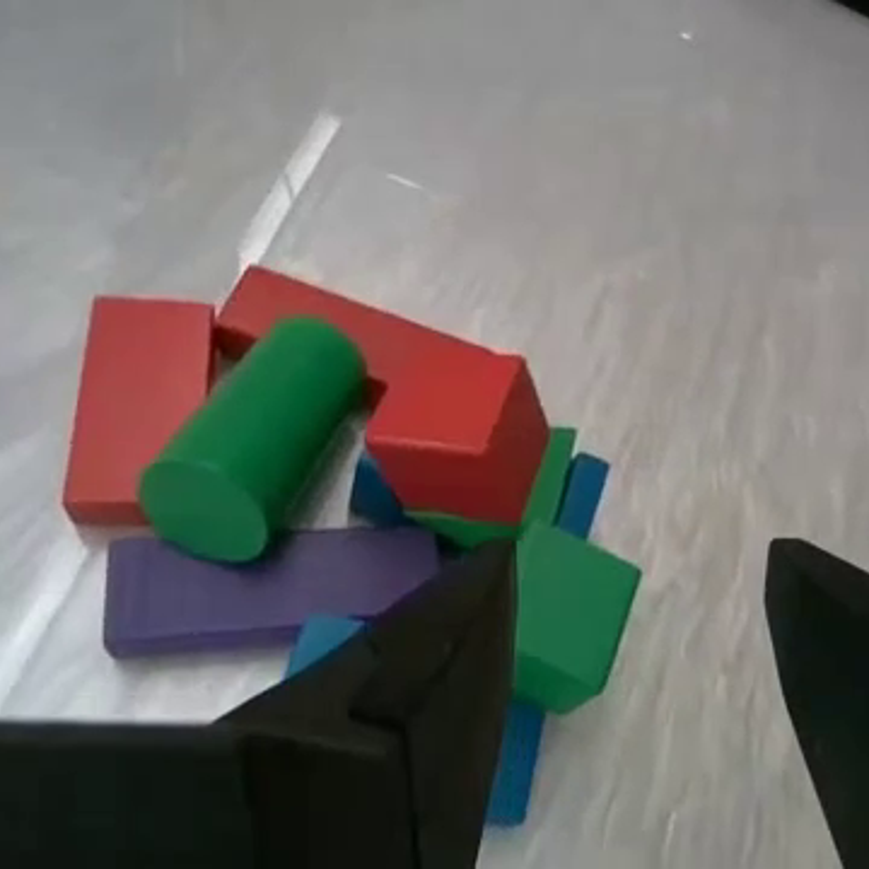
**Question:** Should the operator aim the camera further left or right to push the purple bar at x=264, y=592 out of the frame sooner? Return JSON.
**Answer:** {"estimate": "right"}

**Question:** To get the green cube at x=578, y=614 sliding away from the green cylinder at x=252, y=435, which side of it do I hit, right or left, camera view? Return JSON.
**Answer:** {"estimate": "left"}

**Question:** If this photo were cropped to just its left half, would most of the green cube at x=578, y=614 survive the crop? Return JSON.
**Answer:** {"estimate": "no"}

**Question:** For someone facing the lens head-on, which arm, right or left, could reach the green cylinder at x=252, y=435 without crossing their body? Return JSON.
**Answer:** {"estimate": "right"}

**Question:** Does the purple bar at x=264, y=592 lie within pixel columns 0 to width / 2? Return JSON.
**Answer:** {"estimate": "yes"}

